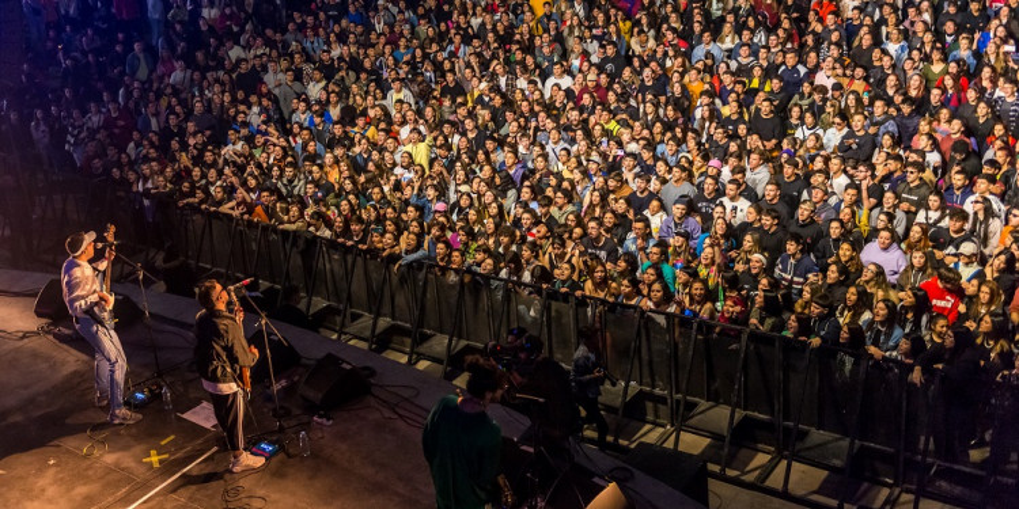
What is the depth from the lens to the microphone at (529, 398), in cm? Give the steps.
Edges: (513, 396), (545, 400)
True span across the view ≈ 25.7 cm
Span in pixels = √((545 − 513)² + (400 − 396)²) = 32 px
Focal length ≈ 930 px
Depth = focal length × true span / span in pixels = 930 × 25.7 / 32 = 746.9 cm
